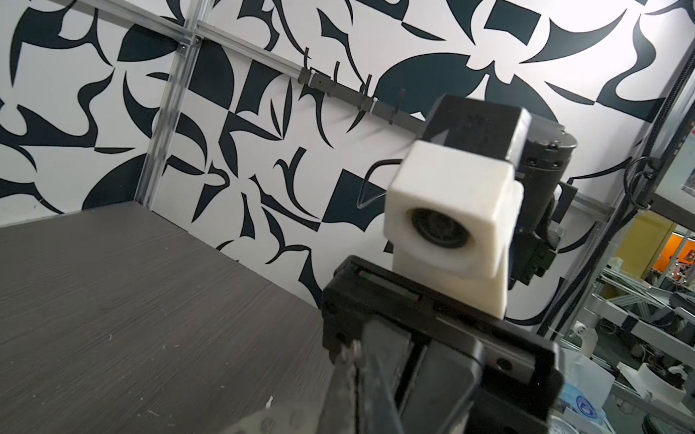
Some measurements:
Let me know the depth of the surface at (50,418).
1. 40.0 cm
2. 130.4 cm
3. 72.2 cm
1
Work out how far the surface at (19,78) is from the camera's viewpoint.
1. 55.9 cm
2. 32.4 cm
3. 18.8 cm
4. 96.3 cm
1
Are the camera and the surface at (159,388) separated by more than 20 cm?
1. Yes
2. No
1
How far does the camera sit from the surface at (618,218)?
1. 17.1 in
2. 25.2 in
2
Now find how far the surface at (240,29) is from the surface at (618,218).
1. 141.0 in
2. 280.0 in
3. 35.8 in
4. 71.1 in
3
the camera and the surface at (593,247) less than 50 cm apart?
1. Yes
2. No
2
